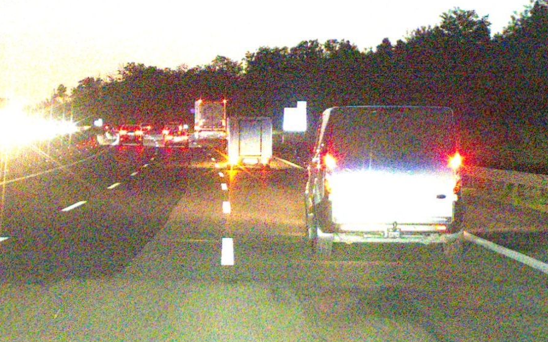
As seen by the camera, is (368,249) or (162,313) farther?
(368,249)

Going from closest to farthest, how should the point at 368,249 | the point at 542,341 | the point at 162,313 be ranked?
the point at 542,341 → the point at 162,313 → the point at 368,249

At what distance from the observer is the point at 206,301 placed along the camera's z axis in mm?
19659

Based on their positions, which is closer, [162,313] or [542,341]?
[542,341]

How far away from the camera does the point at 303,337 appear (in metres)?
16.4

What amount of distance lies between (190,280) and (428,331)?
5.91m

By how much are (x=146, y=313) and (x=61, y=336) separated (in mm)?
2257

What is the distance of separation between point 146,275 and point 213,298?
10.5 ft

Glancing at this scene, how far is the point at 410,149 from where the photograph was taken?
997 inches

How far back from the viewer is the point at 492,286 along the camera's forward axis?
72.7ft

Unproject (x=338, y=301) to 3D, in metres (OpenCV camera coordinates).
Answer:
(0.61, 1.23, 19.91)

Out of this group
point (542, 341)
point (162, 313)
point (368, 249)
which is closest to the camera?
point (542, 341)

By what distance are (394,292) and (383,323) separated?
300 cm

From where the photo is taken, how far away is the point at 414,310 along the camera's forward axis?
1913 centimetres

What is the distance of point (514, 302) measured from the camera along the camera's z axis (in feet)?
65.5

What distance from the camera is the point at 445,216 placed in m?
25.3

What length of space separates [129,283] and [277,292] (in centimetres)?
209

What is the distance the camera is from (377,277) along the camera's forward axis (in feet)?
77.0

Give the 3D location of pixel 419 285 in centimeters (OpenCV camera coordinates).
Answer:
(155, 121, 2220)

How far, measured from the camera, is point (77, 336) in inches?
643

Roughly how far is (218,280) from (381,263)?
3819 millimetres

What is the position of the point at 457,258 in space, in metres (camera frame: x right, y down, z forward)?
(2.35, 1.11, 26.75)
